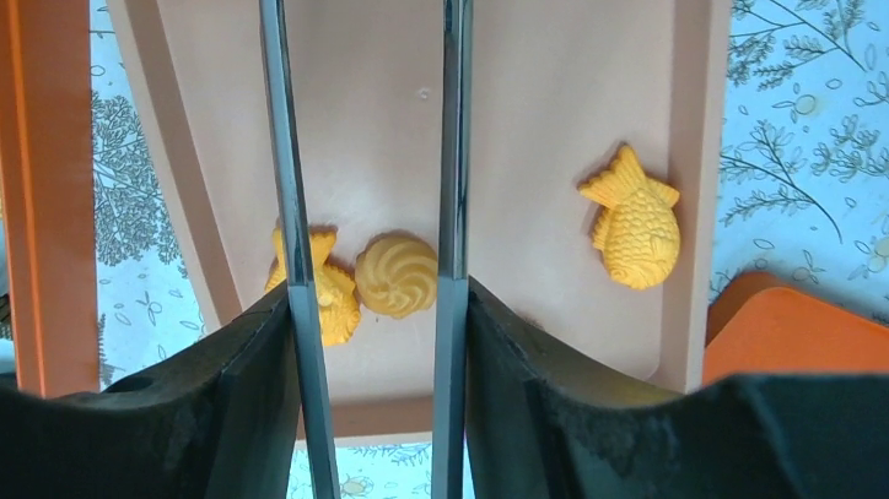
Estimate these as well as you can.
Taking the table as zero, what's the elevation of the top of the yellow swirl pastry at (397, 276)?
It reaches 0.032m.
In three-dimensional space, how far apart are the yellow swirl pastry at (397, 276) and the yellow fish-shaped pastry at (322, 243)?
roughly 0.037m
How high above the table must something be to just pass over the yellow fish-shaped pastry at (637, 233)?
Its top is 0.039m up.
